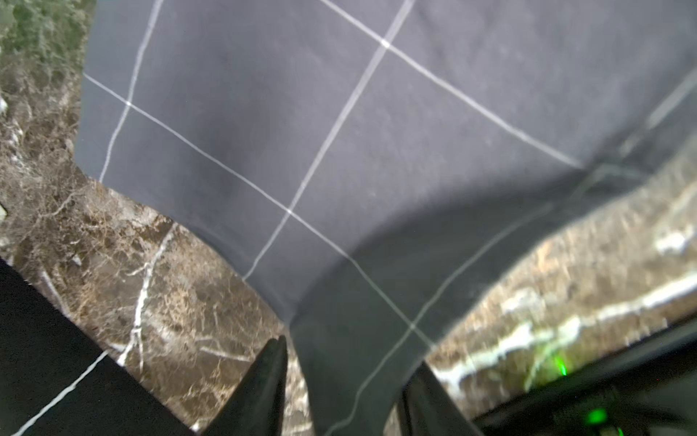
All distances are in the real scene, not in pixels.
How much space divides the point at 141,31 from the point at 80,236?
5.89 inches

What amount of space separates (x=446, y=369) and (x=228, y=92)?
18.2cm

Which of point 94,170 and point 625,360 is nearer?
point 625,360

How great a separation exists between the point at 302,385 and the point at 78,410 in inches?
8.58

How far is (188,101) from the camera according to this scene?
12.1 centimetres

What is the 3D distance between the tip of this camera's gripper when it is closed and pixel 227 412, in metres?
0.044

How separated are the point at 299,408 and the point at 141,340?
0.138 meters

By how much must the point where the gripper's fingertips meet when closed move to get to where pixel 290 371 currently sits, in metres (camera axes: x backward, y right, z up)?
(-0.074, -0.037, -0.052)

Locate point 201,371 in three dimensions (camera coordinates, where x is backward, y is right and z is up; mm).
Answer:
(-192, -112, -116)

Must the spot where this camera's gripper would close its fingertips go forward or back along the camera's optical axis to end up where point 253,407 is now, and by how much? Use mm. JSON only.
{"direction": "back", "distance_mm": 30}

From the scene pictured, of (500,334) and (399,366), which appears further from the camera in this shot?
(500,334)

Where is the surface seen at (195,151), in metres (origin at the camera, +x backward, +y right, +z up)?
(-0.130, -0.079, 0.031)

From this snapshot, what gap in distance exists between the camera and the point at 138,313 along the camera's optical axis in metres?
0.188

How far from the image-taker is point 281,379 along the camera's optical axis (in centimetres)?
8.9

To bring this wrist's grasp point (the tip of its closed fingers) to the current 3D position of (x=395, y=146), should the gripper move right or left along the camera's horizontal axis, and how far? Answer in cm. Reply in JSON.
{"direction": "right", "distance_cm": 2.1}

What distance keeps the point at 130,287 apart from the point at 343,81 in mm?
206

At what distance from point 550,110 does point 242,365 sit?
0.224 metres

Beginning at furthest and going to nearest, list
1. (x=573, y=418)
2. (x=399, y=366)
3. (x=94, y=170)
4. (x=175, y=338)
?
(x=175, y=338) → (x=94, y=170) → (x=573, y=418) → (x=399, y=366)

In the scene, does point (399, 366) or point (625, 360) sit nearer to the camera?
point (399, 366)

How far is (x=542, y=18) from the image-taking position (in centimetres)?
8.0

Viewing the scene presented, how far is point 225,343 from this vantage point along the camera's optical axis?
0.177m

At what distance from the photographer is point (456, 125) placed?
3.63 inches

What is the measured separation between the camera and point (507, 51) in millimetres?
83

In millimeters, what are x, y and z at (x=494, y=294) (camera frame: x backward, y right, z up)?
(-125, 77, -39)

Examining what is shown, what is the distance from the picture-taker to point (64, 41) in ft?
0.442

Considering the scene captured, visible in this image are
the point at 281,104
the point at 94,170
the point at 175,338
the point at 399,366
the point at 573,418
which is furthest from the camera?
the point at 175,338

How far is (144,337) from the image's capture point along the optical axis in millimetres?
195
